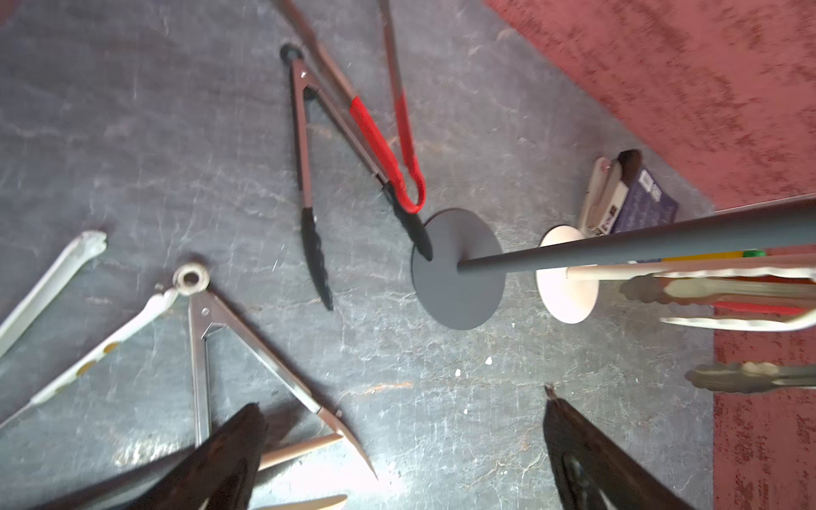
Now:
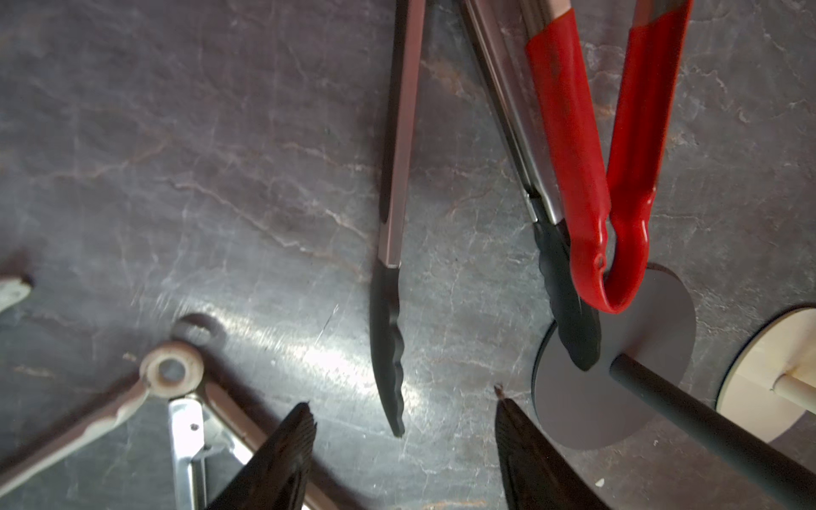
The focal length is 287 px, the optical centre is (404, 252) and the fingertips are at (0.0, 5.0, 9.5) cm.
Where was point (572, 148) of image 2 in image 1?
[376, 143]
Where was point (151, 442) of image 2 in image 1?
[169, 348]
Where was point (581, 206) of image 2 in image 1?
[389, 166]
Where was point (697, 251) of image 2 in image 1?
[481, 200]
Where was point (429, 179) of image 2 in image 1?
[323, 175]
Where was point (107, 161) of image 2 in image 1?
[155, 178]
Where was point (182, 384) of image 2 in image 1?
[198, 285]
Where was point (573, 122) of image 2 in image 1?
[371, 133]
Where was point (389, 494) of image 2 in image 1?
[339, 380]
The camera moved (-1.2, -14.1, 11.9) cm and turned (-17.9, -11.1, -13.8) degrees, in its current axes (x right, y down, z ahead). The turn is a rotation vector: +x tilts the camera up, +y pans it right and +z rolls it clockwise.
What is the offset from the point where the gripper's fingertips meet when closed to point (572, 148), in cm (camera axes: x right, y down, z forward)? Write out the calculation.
Match in image 1: (376, 143)
Lens distortion: small, but non-square pixels can throw off triangulation
Estimated depth ≈ 11.9 cm
Right of the camera ≈ 7.0 cm
Down from the camera ≈ -4.1 cm
From the fingertips = (right, down, depth) - fingertips = (7.0, -4.1, 11.9) - (0.0, 5.0, 9.5) = (7.0, -9.1, 2.4) cm
Would the fingertips close on that exact spot? no
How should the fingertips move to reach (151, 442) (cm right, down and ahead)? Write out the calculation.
Match in image 1: (169, 348)
Lens distortion: small
Without the rotation = (169, 348) rotated by (17.9, 11.1, 13.8) degrees = (250, 206)
Shift in y = 206 - 442 = -236 px
Pixels from centre = 206 - 252 = -46 px
Depth = (focal length * move down - pixels from centre * move ahead) / shift = (287 * (-14.1) - (-46) * 11.9) / (-236) = (-4046.7 - (-547.4)) / (-236) = -3499.3 / (-236) = 14.8 cm
Right of the camera ≈ -13.2 cm
Down from the camera ≈ 9.2 cm
From the fingertips = (right, down, depth) - fingertips = (-13.2, 9.2, 14.8) - (0.0, 5.0, 9.5) = (-13.2, 4.2, 5.3) cm
Would the fingertips close on that exact spot? no
